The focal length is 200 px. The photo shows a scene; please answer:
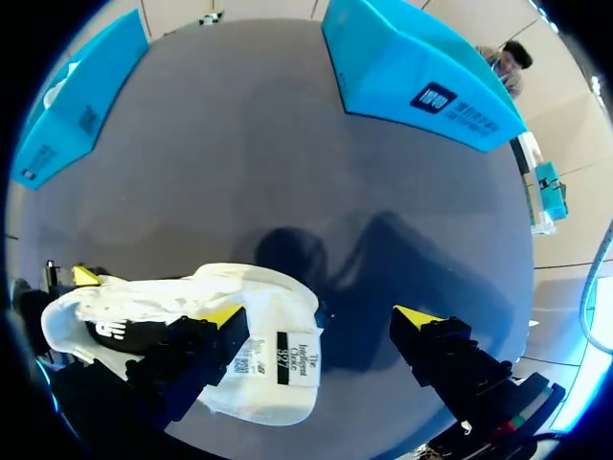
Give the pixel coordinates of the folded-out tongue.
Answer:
[279,355]

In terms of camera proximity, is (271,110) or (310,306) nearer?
(310,306)

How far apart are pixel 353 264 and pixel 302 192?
95 millimetres

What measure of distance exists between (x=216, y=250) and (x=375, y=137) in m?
0.237

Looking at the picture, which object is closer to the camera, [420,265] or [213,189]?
[213,189]

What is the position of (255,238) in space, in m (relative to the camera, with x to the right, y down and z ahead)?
(-0.064, 0.002, 0.191)

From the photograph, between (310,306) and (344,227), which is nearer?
(310,306)

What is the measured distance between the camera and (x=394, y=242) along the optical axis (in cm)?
22.9

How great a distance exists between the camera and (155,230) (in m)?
0.164

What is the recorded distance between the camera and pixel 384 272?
22.2 centimetres

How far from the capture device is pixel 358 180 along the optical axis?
226 millimetres

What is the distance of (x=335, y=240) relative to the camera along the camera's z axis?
211 mm

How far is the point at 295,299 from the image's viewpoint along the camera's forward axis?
0.458ft

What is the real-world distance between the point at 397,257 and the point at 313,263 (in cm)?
10.1

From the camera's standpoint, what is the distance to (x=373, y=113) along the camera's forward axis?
0.770 feet

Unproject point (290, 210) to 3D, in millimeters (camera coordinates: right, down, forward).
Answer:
(-30, -26, 203)

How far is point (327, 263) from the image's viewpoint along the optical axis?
0.206m

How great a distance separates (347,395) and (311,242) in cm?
19.7
